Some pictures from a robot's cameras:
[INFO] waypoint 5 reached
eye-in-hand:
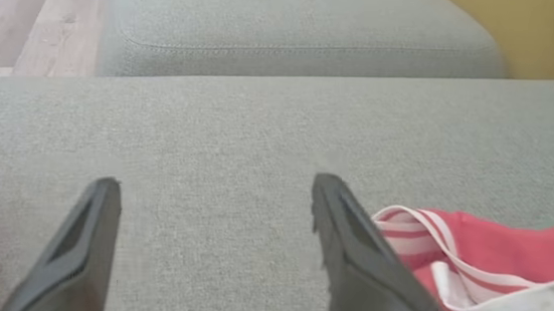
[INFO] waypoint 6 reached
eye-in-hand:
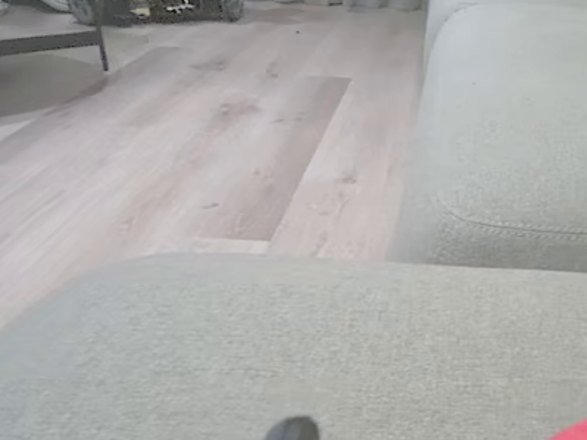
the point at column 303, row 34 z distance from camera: 124.6 in.
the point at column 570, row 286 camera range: 17.1 in.
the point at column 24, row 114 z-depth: 85.2 in.
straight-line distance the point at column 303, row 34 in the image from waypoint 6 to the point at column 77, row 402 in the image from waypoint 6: 115.4 in.
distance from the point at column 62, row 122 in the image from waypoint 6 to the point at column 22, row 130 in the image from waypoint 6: 3.8 in.
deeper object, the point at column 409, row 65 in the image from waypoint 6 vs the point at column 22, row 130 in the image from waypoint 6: The point at column 409, row 65 in the image from waypoint 6.
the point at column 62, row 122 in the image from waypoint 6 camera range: 81.4 in.
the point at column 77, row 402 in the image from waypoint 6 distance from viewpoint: 14.0 in.
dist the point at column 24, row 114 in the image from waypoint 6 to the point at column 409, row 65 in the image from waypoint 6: 49.1 in.
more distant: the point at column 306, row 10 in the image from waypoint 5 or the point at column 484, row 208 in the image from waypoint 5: The point at column 306, row 10 in the image from waypoint 5.
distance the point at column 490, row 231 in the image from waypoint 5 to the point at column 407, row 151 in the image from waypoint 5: 4.9 in.
